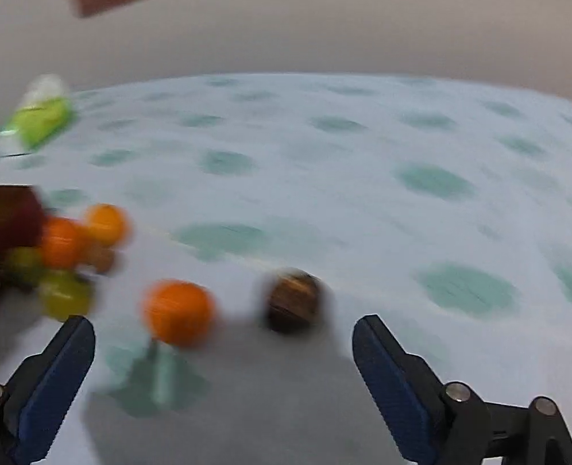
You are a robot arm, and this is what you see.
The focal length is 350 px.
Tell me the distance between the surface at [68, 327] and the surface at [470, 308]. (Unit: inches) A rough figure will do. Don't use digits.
eight inches
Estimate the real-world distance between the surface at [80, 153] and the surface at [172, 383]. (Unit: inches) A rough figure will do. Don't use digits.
sixteen inches
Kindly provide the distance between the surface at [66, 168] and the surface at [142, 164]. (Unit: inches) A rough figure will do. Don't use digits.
five inches
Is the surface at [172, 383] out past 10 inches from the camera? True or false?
false
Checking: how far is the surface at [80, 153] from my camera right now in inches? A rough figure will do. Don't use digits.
seventeen inches
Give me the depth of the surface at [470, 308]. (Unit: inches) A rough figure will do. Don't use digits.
eight inches
